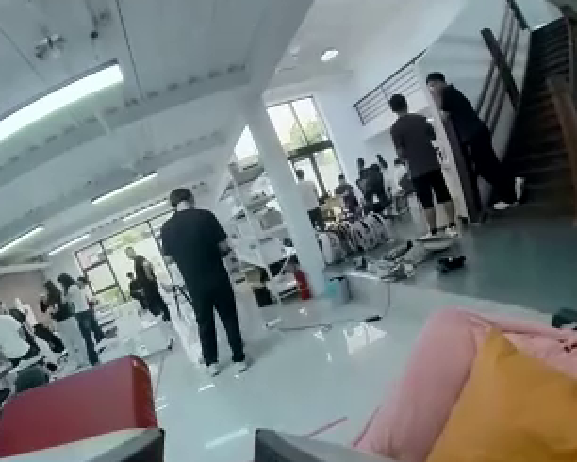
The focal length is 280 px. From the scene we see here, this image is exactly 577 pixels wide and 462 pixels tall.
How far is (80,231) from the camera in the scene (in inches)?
151.97

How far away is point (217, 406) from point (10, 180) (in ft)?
10.768

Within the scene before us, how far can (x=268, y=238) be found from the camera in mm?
4027

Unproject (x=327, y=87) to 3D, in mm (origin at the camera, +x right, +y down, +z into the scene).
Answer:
(856, -2912, 5892)

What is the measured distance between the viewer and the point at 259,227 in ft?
13.314

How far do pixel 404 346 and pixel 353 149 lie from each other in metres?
4.677

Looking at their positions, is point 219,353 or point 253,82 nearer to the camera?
point 219,353

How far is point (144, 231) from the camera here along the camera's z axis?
13.674 ft

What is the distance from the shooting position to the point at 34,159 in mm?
2402

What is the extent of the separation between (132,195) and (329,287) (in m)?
3.339

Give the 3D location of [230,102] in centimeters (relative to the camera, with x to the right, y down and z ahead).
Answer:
(-70.8, -175.9, 380.8)

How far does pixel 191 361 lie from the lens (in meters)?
2.790

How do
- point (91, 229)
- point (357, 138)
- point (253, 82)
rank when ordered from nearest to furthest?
point (253, 82), point (91, 229), point (357, 138)

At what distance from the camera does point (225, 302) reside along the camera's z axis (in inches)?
91.68

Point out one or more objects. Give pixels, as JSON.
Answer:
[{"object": "book", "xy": [74, 419]}]

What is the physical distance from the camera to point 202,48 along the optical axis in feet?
8.362

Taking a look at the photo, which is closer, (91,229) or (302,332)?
(302,332)

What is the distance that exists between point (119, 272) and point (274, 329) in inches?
106.60
